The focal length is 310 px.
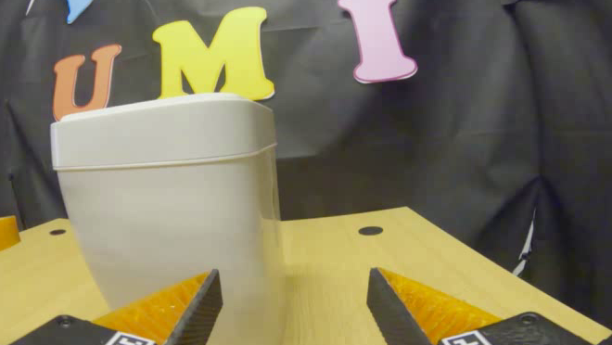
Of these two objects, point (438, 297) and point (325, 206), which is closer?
point (438, 297)

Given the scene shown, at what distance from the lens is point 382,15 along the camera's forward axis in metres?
0.656

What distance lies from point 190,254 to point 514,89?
33.50 inches

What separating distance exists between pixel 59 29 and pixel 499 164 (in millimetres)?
1600

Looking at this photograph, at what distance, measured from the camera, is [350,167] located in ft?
2.454

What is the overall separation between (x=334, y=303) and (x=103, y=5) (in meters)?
1.188

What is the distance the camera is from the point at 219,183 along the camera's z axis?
0.646 ft

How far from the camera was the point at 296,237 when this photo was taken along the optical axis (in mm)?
647

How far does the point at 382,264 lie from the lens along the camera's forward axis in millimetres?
463

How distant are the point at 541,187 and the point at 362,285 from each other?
0.678 meters

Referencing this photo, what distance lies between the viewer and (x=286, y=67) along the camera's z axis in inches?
28.33

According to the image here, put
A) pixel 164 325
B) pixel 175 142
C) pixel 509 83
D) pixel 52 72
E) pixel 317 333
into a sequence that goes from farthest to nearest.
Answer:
pixel 52 72 > pixel 509 83 > pixel 317 333 > pixel 175 142 > pixel 164 325

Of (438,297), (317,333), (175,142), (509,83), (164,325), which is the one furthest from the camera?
(509,83)

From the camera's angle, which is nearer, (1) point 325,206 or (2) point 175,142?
(2) point 175,142

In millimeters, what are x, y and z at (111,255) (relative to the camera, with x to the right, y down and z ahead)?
(-166, 86, 209)

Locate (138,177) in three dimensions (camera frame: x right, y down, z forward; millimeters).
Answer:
(-120, 7, 190)

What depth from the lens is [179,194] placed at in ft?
0.638

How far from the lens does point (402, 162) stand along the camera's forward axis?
73.9 centimetres

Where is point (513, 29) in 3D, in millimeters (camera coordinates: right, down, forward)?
(601, -441, 598)

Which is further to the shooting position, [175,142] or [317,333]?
[317,333]

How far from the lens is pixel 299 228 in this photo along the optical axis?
27.79 inches

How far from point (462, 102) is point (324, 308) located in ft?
2.128

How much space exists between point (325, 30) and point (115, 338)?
31.42 inches
